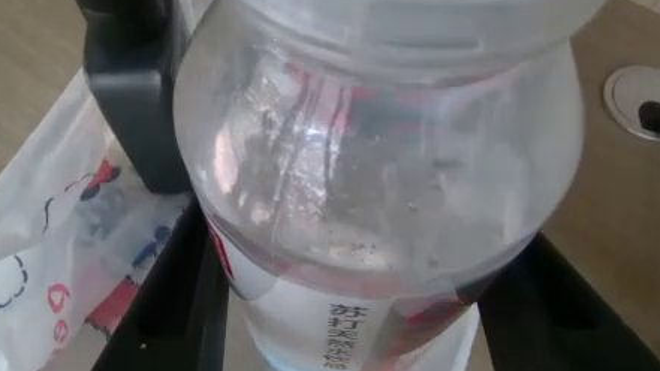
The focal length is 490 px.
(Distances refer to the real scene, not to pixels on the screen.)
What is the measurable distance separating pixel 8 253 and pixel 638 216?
12.65 inches

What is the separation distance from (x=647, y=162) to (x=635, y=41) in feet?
0.32

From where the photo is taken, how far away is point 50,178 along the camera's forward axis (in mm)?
215

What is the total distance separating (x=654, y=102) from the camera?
1.058 ft

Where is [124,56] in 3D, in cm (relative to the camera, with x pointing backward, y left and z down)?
(-19.6, 8.3, -5.3)

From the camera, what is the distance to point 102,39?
19.4 cm

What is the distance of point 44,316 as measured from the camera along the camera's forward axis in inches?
8.42

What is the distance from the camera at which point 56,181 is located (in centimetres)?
21.6

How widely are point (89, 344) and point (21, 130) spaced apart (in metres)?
0.14

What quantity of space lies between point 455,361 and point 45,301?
18.2cm

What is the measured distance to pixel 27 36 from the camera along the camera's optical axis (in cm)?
32.5

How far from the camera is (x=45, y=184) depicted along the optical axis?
212mm

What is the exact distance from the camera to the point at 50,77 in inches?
12.19

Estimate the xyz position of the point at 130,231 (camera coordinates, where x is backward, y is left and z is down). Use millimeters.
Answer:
(-257, 108, 25)

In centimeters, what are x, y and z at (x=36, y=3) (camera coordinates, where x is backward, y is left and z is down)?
(-34.2, 21.0, -13.0)

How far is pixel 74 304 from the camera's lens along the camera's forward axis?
0.23 m

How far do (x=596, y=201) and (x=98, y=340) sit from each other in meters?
0.28
